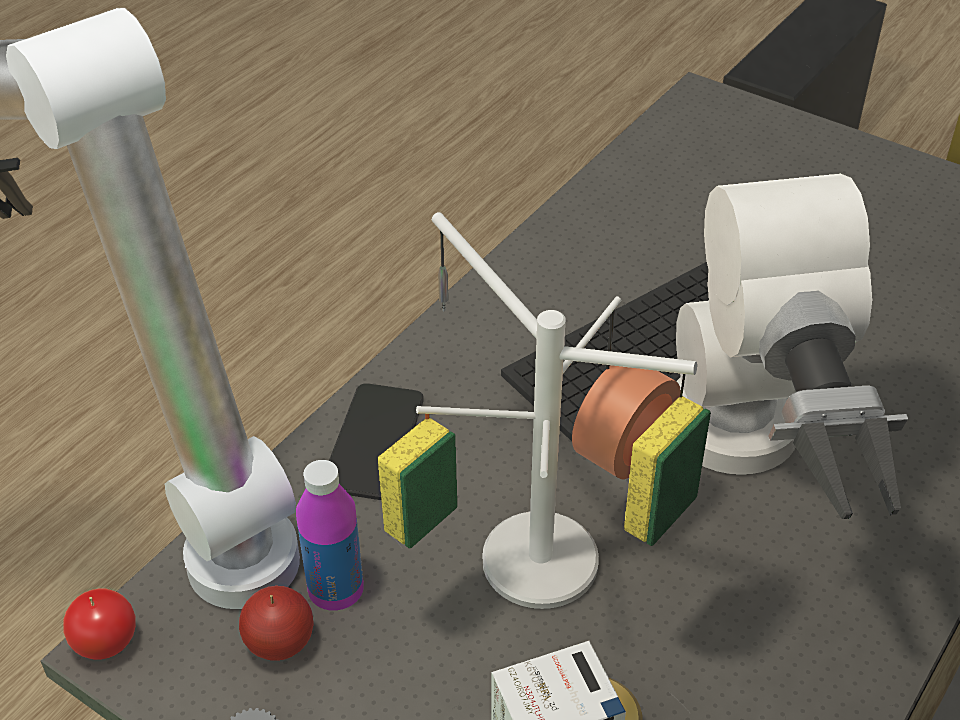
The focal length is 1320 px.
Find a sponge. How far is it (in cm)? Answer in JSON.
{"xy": [666, 470], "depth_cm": 103.5}
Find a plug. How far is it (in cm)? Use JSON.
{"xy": [443, 286], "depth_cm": 123.0}
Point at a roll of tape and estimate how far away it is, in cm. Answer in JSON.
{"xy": [619, 414], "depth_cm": 117.4}
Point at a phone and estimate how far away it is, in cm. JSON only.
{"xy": [372, 434], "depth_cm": 140.1}
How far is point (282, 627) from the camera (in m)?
1.169
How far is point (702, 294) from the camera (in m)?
1.551
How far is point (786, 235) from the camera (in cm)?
114.1
